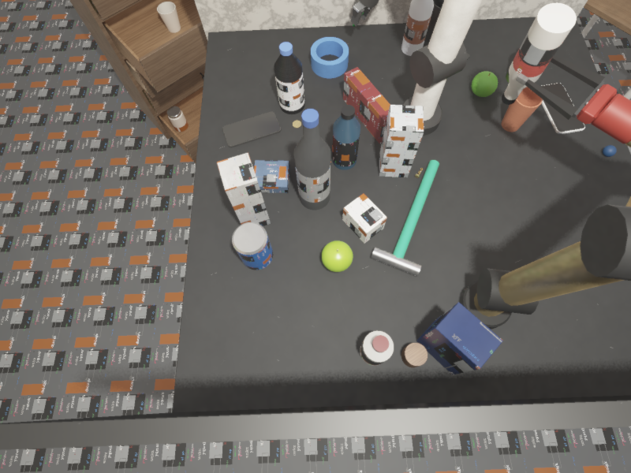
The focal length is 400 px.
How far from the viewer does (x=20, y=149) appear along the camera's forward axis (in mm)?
1932

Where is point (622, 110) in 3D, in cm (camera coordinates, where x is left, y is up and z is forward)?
(-53.7, 22.0, 69.5)

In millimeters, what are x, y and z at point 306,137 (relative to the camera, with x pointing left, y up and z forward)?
(17, 186, 747)

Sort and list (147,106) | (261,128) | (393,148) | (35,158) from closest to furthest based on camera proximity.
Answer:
1. (393,148)
2. (261,128)
3. (147,106)
4. (35,158)

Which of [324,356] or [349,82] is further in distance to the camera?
[349,82]

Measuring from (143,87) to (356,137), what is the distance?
1.146 meters

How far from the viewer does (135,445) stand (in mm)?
1421

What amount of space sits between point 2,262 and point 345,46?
65.82 inches

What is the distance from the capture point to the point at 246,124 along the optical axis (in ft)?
3.494

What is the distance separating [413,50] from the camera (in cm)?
113.6

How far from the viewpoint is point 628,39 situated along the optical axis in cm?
210.9

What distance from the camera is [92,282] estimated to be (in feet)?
5.449

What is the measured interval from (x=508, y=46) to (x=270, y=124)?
73.4 cm

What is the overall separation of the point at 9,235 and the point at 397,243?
175.8cm

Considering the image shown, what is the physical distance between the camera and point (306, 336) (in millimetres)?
855

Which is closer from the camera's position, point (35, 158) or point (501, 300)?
point (501, 300)

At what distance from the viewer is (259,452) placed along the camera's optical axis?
1.402 m
